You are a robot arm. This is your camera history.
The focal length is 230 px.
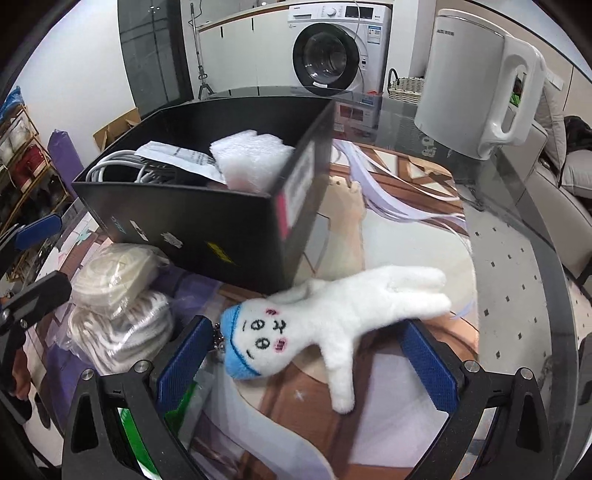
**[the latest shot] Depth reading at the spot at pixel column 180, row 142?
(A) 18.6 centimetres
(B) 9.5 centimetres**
A

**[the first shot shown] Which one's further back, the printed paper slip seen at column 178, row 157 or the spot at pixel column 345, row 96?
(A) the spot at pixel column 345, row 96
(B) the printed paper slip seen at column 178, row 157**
A

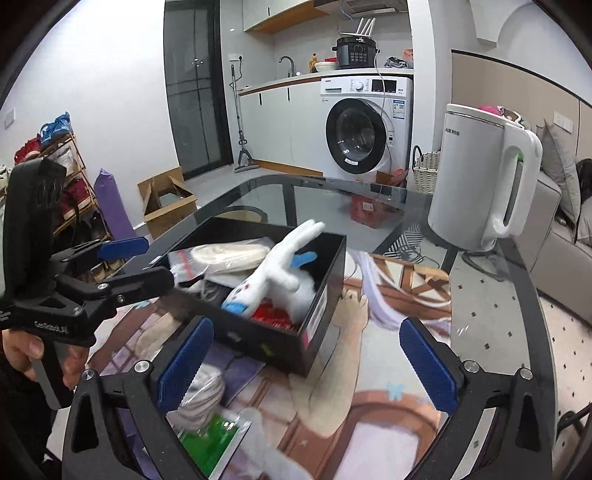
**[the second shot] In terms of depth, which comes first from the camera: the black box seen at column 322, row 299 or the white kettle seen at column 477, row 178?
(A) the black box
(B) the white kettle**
A

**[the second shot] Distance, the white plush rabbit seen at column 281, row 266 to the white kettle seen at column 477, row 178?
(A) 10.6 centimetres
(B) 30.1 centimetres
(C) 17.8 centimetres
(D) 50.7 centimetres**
B

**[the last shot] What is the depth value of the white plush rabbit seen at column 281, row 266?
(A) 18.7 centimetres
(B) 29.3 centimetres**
A

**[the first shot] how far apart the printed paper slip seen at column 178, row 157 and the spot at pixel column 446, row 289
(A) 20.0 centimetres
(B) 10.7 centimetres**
A

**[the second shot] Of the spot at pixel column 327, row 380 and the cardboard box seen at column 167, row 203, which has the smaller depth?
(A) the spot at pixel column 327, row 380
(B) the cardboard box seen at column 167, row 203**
A

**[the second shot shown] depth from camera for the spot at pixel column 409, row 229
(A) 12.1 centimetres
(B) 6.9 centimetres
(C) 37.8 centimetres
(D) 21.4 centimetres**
C

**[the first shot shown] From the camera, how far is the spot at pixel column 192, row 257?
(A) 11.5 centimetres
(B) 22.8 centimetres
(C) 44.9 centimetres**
A

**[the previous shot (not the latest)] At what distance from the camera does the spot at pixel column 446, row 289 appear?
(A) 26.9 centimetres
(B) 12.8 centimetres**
B

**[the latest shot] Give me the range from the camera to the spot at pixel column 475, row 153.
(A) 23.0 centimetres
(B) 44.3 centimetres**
A

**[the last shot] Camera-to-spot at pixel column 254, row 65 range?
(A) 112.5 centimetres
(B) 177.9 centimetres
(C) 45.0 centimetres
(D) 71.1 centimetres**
B

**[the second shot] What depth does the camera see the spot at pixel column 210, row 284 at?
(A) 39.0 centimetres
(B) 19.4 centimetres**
B

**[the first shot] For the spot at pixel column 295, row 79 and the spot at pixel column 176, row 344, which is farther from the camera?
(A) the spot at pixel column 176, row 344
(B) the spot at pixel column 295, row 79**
B

